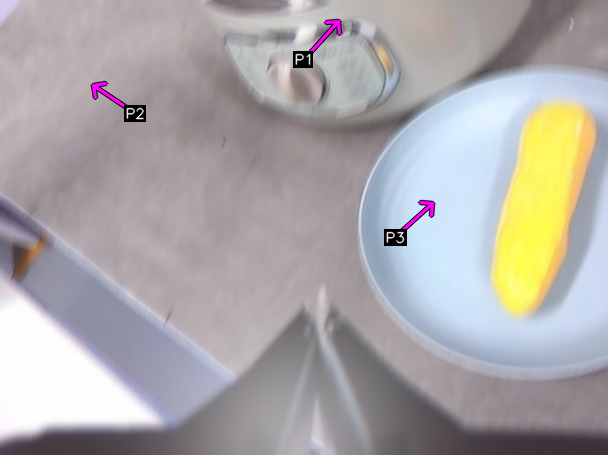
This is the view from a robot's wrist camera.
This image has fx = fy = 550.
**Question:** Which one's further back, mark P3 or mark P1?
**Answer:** mark P3

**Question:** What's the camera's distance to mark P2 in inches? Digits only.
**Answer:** 23.9

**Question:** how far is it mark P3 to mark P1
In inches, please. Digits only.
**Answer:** 5.3

